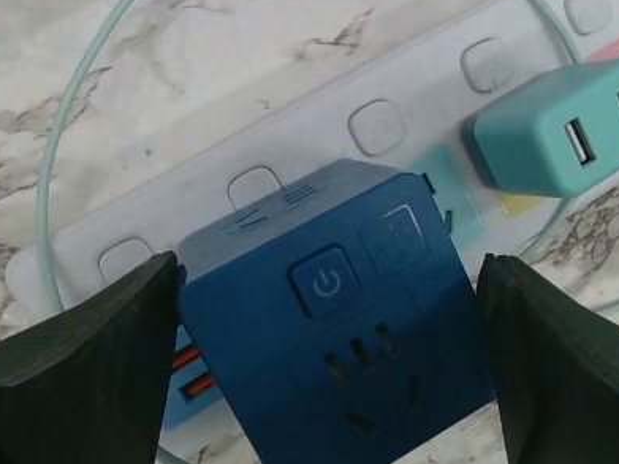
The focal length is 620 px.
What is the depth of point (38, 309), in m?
0.194
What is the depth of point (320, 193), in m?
0.154
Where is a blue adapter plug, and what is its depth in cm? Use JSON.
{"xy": [336, 323], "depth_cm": 13.1}
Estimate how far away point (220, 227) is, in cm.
18.0
